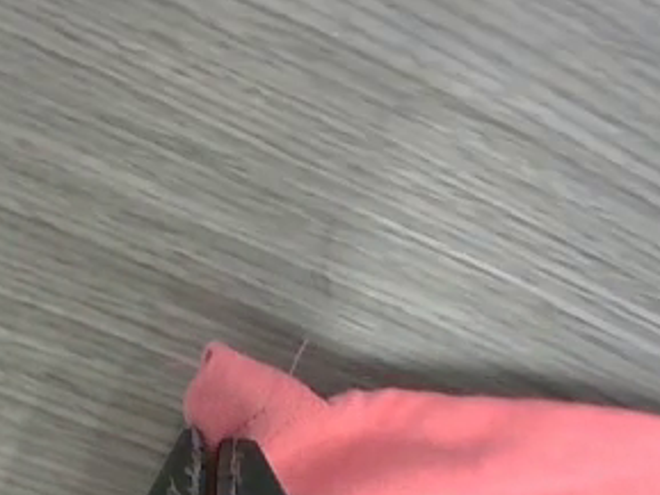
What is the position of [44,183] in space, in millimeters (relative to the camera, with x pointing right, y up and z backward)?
(-53, 12, -165)

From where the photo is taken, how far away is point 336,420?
179 mm

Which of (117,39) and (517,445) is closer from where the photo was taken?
(117,39)

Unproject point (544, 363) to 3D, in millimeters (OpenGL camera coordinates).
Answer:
(46, -25, -196)

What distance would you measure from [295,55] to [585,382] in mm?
94

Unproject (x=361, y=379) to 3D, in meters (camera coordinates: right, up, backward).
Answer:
(0.006, -0.028, -0.186)

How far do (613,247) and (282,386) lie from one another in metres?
0.076

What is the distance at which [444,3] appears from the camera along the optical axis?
0.179 meters

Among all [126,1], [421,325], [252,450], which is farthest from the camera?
[421,325]

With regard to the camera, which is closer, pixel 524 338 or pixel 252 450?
pixel 252 450

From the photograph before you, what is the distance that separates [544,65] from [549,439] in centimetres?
7.7

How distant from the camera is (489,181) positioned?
0.612 ft

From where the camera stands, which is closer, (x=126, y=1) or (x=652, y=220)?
(x=126, y=1)

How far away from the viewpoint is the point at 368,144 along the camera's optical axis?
17.9 centimetres

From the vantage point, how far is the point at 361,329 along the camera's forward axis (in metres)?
0.185

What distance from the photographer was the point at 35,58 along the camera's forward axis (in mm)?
162

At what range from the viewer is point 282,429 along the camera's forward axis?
17.5 cm

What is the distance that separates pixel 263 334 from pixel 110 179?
0.141 feet

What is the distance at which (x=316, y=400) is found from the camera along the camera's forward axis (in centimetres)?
17.9

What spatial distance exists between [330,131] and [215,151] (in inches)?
0.88

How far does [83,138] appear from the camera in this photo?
6.52 inches

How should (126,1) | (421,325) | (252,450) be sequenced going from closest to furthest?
1. (252,450)
2. (126,1)
3. (421,325)
